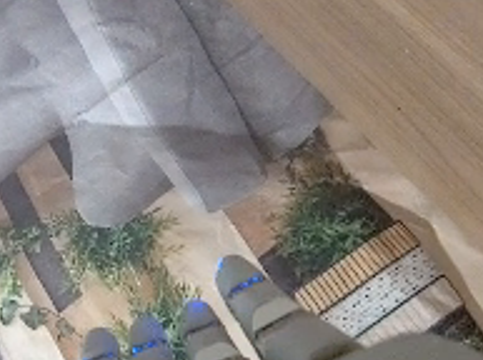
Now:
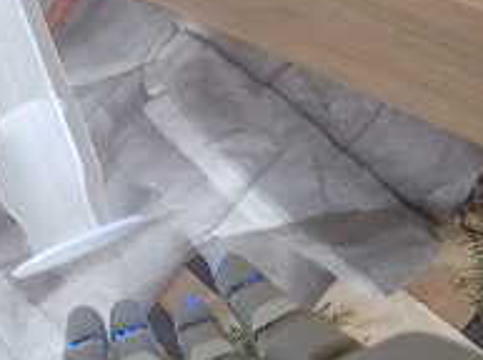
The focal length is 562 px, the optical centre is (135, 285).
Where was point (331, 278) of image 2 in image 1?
[168, 186]
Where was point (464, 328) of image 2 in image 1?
[260, 256]
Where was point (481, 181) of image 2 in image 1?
[316, 132]
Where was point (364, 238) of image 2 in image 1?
[207, 157]
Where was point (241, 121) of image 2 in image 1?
[133, 11]
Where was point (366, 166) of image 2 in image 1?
[231, 91]
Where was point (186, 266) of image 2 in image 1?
[50, 142]
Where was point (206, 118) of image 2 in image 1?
out of view
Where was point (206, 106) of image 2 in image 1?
out of view
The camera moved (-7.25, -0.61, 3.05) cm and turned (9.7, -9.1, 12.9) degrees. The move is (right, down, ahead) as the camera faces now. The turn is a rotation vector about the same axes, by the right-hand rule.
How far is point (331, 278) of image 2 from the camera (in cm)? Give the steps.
Match in image 1: (168, 186)
Lens distortion: small, but non-square pixels can throw off triangulation
Depth ~ 52.7 cm
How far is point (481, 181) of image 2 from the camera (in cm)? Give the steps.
Match in image 1: (316, 132)
Lens distortion: small, but non-square pixels can throw off triangulation
Depth ~ 50.4 cm
